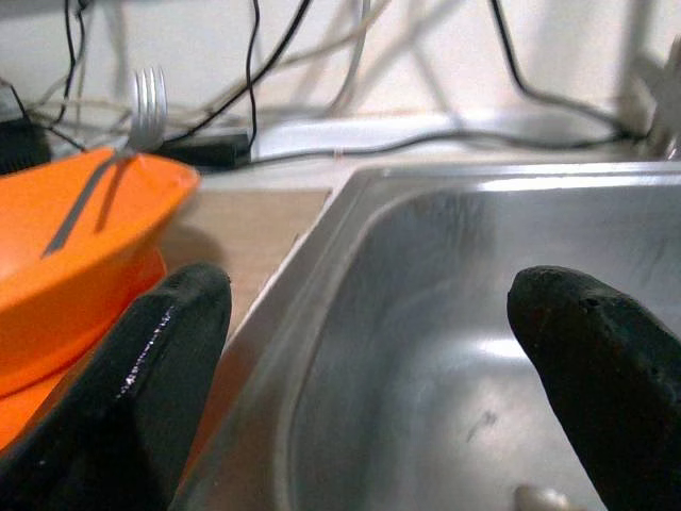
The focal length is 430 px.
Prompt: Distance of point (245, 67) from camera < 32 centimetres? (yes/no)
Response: no

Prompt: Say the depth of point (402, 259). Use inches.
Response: 13.4 inches

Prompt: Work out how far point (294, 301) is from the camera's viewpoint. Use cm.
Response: 21.1 centimetres

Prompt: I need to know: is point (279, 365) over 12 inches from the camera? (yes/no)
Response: no

